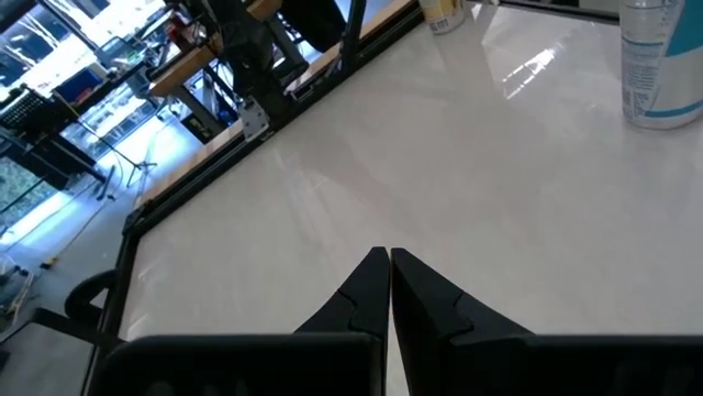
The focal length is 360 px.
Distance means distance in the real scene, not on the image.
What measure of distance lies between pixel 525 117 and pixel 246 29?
1.394ft

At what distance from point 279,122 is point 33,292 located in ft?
11.772

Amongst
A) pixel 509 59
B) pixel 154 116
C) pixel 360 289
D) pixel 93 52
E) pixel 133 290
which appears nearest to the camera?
pixel 360 289

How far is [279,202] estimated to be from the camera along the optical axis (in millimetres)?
508

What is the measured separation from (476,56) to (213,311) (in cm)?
48.3

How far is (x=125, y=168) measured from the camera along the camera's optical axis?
379.2 centimetres

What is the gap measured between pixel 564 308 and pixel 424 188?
18.0cm

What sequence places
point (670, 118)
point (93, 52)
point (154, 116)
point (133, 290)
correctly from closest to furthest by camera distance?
point (670, 118) < point (133, 290) < point (93, 52) < point (154, 116)

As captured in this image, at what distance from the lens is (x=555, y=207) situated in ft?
0.945

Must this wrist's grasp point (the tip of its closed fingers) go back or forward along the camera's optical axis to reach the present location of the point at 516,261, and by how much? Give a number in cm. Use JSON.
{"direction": "forward", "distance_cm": 16.6}

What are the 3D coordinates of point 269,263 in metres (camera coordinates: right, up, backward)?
(-0.104, -0.074, -0.433)

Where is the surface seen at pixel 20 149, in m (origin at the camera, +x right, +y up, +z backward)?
(-2.923, 0.470, -3.074)

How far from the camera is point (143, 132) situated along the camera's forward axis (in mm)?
3747

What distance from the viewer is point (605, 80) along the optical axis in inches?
13.63

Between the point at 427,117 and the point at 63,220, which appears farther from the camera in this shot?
the point at 63,220

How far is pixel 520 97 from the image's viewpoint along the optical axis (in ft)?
1.296

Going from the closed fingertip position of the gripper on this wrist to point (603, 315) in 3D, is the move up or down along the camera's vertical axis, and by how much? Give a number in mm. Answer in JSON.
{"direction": "down", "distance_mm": 52}

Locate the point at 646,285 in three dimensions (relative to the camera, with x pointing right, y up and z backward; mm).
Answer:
(183, -52, -221)

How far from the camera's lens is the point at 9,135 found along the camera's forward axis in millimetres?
2924

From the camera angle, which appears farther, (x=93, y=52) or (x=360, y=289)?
(x=93, y=52)

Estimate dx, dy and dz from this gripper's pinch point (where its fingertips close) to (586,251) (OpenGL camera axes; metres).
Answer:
(0.155, -0.016, -0.143)

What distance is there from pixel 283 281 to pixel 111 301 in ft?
1.104

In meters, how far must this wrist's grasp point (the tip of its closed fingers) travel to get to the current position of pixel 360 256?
0.257

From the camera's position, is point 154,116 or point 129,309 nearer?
point 129,309

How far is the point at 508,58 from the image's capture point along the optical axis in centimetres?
45.3

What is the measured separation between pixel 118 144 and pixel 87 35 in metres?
1.067

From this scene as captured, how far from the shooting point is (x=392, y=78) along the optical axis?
0.576m
